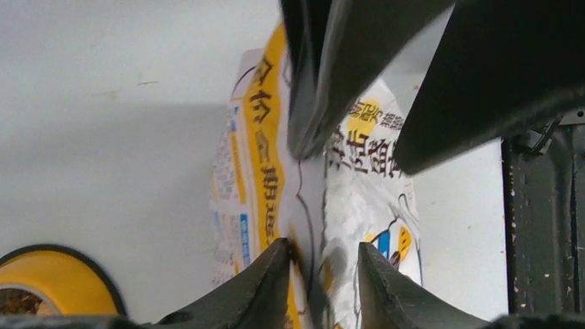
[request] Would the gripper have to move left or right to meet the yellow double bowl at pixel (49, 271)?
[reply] left
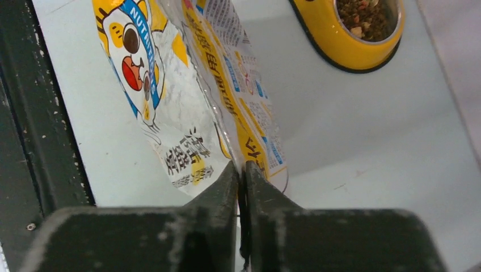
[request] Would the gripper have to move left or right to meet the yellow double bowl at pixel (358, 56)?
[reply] right
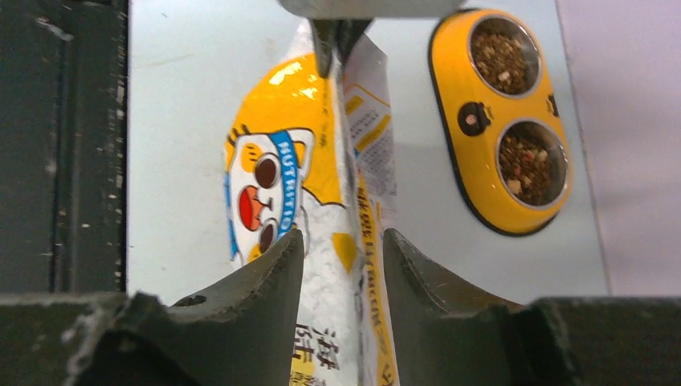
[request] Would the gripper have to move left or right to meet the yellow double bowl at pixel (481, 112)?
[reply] right
